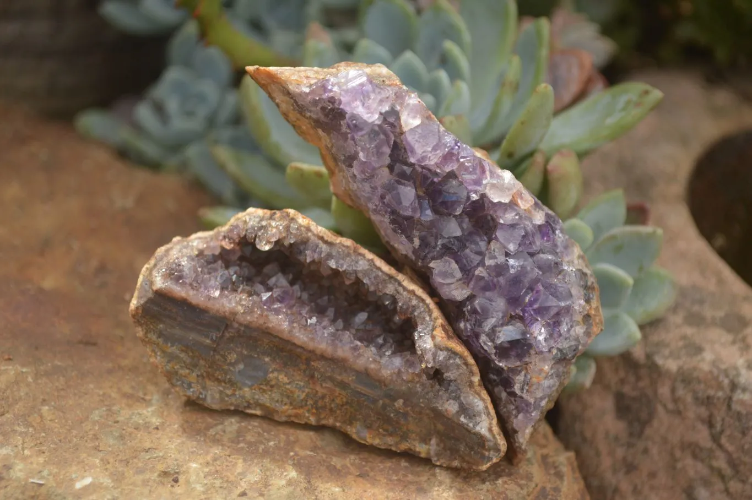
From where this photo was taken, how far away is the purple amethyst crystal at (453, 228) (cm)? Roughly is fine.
27
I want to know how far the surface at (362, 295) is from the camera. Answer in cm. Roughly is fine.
27
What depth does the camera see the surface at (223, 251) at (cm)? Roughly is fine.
27
